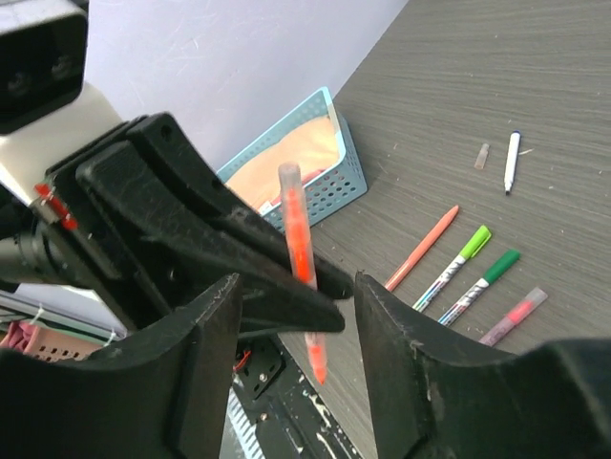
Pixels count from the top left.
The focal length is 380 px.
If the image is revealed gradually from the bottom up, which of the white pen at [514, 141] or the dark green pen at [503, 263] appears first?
the dark green pen
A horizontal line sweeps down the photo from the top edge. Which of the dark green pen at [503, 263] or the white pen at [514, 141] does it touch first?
the white pen
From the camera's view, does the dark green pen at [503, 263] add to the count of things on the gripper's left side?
no
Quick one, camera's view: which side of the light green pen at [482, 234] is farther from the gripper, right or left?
right
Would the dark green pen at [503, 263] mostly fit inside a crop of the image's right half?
yes
